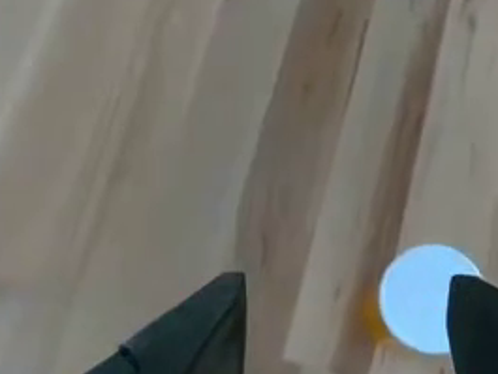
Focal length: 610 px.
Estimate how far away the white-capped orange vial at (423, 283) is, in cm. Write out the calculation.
Actual size ≈ 4.5 cm
Edge pixels: (399, 343), (439, 244)
Size in the image = sqrt((439 - 399)^2 + (343 - 244)^2) = 107 px
Depth = focal length * actual size / size in the image = 610 * 4.5 / 107 = 25.7 cm
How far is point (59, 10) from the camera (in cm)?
35.2
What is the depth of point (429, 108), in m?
0.351
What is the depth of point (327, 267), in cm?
31.9
